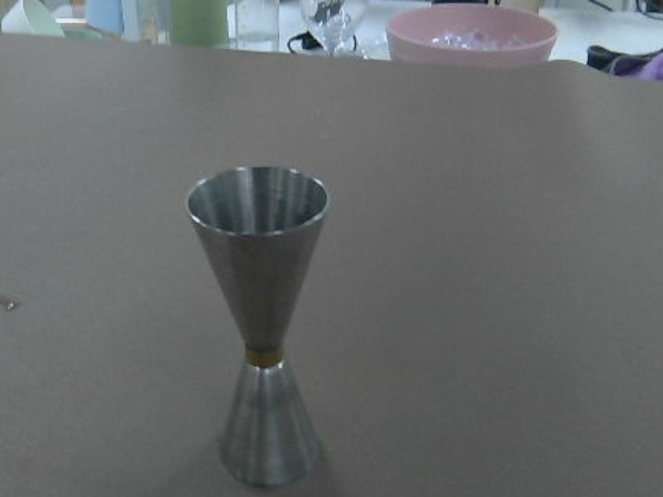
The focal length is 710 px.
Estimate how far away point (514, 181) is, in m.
0.491
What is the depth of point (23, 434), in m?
0.307
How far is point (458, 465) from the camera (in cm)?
28.6
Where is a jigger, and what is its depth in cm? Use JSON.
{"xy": [257, 217], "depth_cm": 25.2}
